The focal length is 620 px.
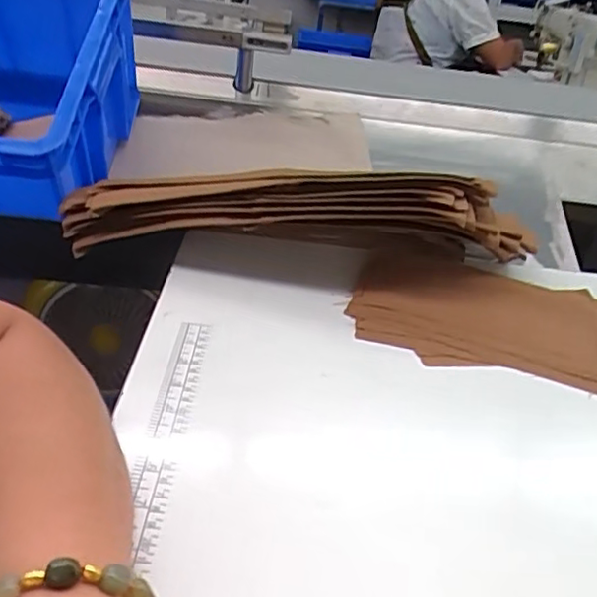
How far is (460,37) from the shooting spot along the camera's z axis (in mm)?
1914

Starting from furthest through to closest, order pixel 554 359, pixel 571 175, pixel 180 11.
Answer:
pixel 180 11
pixel 571 175
pixel 554 359

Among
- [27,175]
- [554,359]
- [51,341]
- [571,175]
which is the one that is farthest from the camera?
[571,175]

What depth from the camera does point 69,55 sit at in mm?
816

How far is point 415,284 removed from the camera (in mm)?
552

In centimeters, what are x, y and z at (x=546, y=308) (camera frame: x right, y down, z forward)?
(21.7, 0.9, 54.2)

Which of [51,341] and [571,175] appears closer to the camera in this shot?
[51,341]

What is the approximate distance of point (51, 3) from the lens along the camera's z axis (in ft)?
2.517

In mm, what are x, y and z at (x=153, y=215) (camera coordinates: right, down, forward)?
(-125, -72, 531)

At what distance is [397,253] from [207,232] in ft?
0.609

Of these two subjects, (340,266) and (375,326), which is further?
(340,266)

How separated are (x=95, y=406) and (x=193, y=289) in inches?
8.23

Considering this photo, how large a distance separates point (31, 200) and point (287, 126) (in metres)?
0.400

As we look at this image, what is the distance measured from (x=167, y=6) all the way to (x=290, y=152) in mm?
708

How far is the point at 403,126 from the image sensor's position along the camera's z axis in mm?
949

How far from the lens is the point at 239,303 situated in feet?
1.636

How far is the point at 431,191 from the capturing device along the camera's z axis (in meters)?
0.517

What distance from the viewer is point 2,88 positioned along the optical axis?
2.799ft

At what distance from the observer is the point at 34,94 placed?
32.95 inches

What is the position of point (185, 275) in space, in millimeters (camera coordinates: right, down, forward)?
(-96, -20, 527)

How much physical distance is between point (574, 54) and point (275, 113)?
48.74 inches

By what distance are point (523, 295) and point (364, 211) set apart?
16.1 centimetres
